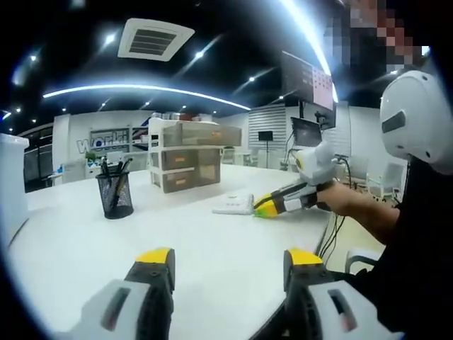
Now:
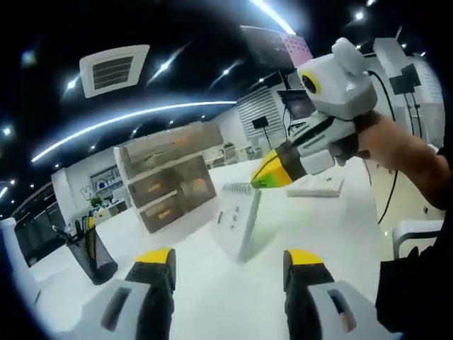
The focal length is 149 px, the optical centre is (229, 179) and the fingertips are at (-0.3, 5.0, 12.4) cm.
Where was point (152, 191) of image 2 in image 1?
[177, 162]
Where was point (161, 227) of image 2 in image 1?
[175, 190]
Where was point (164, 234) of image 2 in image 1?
[176, 197]
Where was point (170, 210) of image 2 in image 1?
[185, 181]
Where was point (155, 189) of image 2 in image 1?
[180, 161]
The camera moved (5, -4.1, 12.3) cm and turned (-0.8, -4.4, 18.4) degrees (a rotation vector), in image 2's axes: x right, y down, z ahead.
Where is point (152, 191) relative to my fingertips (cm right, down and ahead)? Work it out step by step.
In image 1: (177, 162)
Lens distortion: too large to triangulate
Depth by eye: about 32.1 cm
Right of the camera: about -18.3 cm
Down from the camera: about 2.8 cm
Offset = (right, down, depth) - fingertips = (-18.3, 2.8, 32.1) - (-0.3, 5.0, 12.4) = (-18.0, -2.2, 19.7) cm
Would the fingertips close on that exact spot? no
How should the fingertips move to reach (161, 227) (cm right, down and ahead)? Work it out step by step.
In image 1: (175, 190)
Lens distortion: too large to triangulate
Depth by eye: about 32.7 cm
Right of the camera: about -16.6 cm
Down from the camera: about 11.6 cm
Offset = (right, down, depth) - fingertips = (-16.6, 11.6, 32.7) - (-0.3, 5.0, 12.4) = (-16.3, 6.6, 20.3) cm
Would the fingertips close on that exact spot? no
